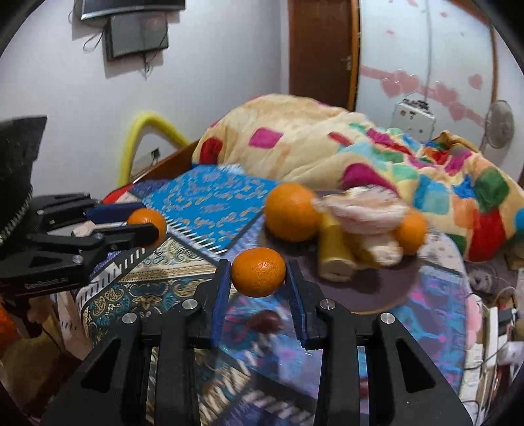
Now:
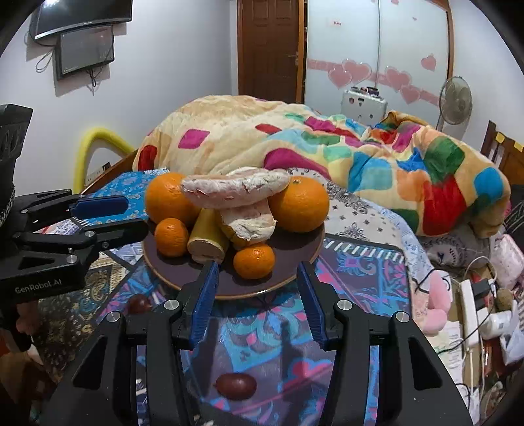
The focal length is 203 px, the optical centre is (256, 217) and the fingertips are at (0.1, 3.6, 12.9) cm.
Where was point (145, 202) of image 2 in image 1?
[268, 212]
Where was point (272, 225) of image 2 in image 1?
[400, 252]
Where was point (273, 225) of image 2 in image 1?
[400, 252]
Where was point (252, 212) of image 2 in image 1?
[385, 238]
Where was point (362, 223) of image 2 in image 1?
[437, 249]
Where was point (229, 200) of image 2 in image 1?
[376, 228]
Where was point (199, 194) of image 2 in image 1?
[353, 221]
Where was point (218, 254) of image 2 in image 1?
[349, 272]
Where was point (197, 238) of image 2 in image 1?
[338, 258]
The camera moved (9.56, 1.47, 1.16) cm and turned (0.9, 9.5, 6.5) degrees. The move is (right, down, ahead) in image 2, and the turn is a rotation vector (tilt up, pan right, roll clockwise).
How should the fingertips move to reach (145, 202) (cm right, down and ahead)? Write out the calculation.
In image 1: (268, 212)
Lens distortion: too large to triangulate
Depth ~ 19.3 cm
Right of the camera ~ -11.8 cm
Down from the camera ~ -1.6 cm
From the fingertips = (right, down, depth) - fingertips = (-11.8, -1.6, 19.3) - (0.1, 3.6, 12.9) = (-11.9, -5.2, 6.4) cm
Between the fingers? no
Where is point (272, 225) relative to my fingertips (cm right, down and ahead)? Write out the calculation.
In image 1: (400, 252)
Lens distortion: too large to triangulate
Depth ~ 16.1 cm
Right of the camera = (x - centre x) * depth / focal length = (272 - 256) * 16.1 / 203 = 1.3 cm
Down from the camera = (y - centre y) * depth / focal length = (225 - 217) * 16.1 / 203 = 0.6 cm
From the fingertips = (right, down, depth) - fingertips = (1.3, 0.6, 16.1) - (0.1, 3.6, 12.9) = (1.2, -3.0, 3.2) cm
Between the fingers? no
